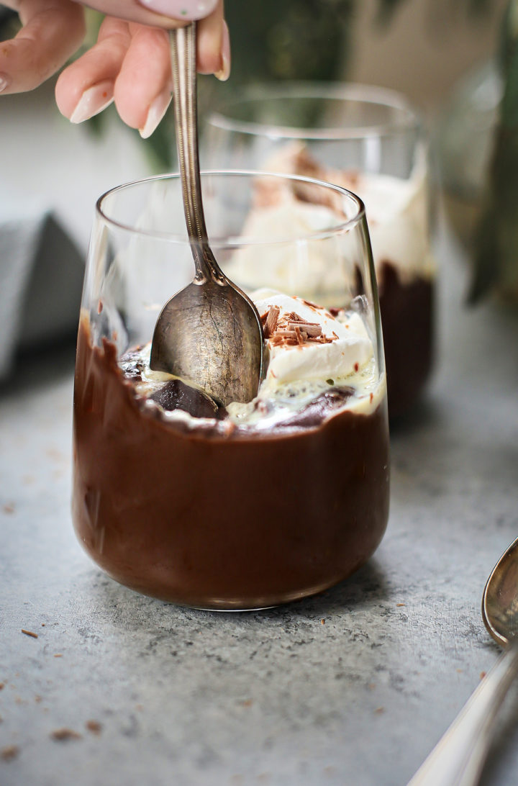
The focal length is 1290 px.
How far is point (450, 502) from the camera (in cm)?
39.7
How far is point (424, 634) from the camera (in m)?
0.33
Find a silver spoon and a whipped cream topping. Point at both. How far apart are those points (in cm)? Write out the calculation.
Silver spoon: at (209, 302), depth ≈ 31.5 cm
Whipped cream topping: at (291, 365), depth ≈ 31.3 cm
Gap across the image ≈ 2.5 cm
Depth gap = 31.5 - 31.3 = 0.2 cm
Total distance = √(gap across the image² + depth gap²) = √(2.5² + 0.2²) = 2.5 cm
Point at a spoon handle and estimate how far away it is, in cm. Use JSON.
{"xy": [190, 150], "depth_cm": 31.2}
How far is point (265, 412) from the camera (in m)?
0.31
